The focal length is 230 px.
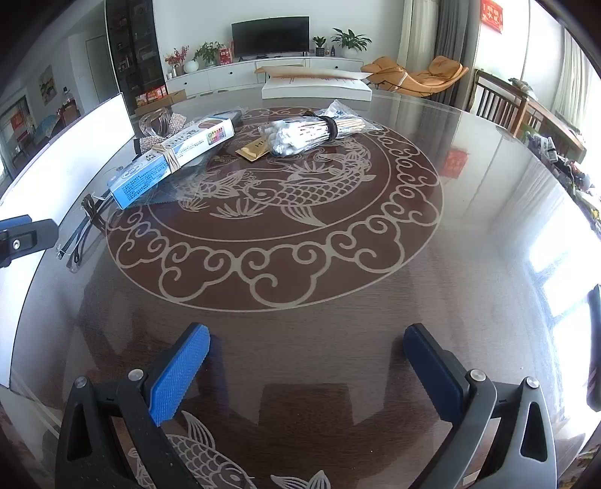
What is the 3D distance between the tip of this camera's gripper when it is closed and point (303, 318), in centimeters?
0.9

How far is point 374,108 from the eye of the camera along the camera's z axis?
32.7 centimetres

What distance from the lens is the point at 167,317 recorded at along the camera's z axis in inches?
4.73

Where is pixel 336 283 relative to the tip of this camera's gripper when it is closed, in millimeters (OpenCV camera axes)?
(18, -22, 5)

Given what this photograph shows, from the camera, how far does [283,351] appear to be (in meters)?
0.111

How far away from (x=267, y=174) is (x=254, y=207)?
0.148 ft

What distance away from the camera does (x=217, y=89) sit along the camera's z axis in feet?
6.970

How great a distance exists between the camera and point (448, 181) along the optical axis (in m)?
0.200

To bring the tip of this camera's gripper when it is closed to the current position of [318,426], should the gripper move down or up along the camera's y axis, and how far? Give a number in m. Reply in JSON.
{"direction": "down", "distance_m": 0.042}

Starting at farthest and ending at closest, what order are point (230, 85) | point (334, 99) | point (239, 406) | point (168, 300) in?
point (230, 85), point (334, 99), point (168, 300), point (239, 406)

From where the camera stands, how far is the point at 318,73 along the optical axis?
37.4 cm

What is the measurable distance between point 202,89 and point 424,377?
3.208 m

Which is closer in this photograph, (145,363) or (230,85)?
(145,363)

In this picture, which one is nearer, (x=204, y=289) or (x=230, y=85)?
(x=204, y=289)

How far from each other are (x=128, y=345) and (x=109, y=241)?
0.111 meters

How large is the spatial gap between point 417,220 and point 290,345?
0.131 meters

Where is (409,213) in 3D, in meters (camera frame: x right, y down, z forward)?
(0.084, -0.036, 0.169)

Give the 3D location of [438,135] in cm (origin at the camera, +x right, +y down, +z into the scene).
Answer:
(20.9, -19.1, 27.7)

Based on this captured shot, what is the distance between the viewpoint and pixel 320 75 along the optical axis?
38.0 centimetres

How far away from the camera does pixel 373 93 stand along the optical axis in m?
0.399

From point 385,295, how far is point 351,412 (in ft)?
0.225

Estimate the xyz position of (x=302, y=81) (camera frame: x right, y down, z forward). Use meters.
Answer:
(-0.002, -0.353, 0.363)

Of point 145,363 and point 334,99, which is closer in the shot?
point 145,363

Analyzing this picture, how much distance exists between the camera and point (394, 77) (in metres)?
1.301

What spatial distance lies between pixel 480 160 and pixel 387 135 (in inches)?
5.98

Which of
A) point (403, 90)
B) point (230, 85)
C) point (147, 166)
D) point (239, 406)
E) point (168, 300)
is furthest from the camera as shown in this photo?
point (230, 85)

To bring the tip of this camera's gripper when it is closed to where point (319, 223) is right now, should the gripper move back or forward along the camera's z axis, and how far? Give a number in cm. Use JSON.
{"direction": "forward", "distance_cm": 3.3}
